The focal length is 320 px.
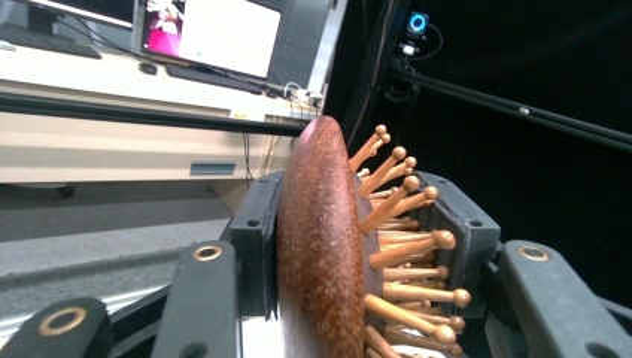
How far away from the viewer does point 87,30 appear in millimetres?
1463

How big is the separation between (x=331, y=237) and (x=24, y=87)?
1.279 metres

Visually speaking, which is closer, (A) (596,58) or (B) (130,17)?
(A) (596,58)

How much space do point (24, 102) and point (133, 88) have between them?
1.331 ft

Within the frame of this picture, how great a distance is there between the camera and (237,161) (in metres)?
1.565

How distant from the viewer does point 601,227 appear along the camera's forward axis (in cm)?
91.8

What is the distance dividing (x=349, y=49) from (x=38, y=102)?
1015mm

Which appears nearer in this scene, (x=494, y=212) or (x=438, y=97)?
(x=494, y=212)

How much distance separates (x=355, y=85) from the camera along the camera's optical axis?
4.552 ft

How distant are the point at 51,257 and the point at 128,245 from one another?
26.7cm

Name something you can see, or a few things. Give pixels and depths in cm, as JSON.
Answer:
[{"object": "hairbrush", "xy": [321, 245], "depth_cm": 6.7}]

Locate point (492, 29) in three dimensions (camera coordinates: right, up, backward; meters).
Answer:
(0.625, 0.534, -1.141)

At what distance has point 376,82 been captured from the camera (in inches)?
53.70

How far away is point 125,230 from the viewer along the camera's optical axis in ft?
4.920

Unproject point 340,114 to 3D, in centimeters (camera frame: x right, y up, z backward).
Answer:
(10.4, 28.5, -141.8)

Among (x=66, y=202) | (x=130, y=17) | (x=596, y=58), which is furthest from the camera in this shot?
(x=66, y=202)

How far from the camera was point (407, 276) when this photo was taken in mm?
86

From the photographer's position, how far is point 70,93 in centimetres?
103.6
